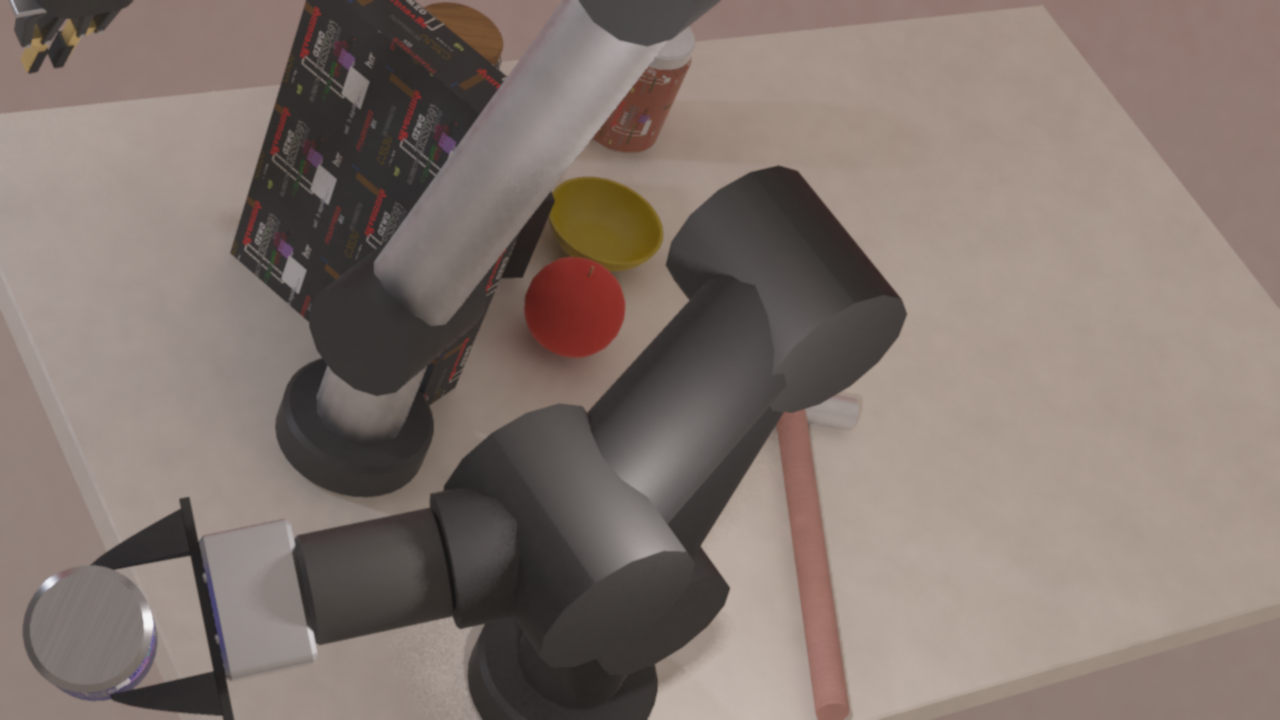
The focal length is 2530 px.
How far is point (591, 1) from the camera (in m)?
1.491
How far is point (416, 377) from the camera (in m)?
1.807
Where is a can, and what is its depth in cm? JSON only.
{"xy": [90, 632], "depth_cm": 130.9}
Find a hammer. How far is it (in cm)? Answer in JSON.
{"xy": [815, 550], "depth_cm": 193.0}
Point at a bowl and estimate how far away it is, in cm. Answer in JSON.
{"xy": [605, 223], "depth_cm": 213.2}
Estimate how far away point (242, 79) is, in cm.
346.3
